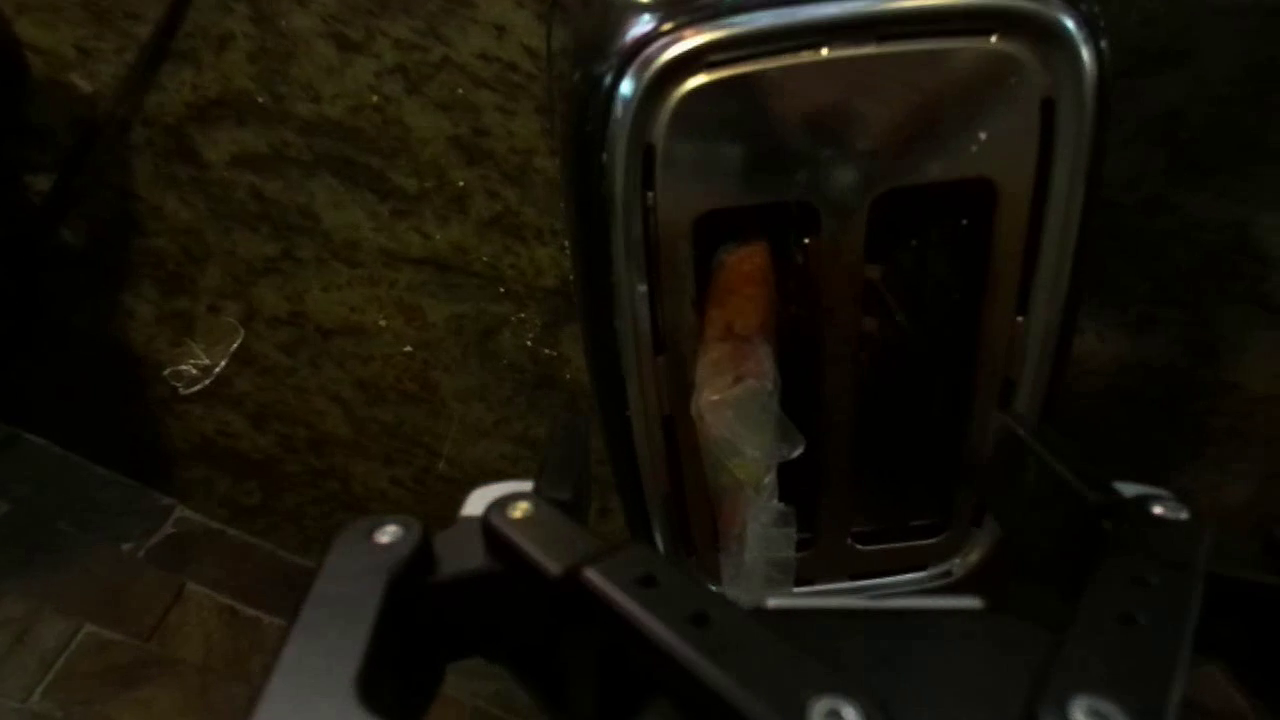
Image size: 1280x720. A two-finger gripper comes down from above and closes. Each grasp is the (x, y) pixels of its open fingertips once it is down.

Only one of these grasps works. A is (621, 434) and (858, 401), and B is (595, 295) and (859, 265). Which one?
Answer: A

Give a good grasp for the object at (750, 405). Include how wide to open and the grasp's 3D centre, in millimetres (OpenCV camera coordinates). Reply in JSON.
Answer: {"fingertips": [[660, 437], [812, 430]], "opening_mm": 47, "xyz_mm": [28, 22, 224]}

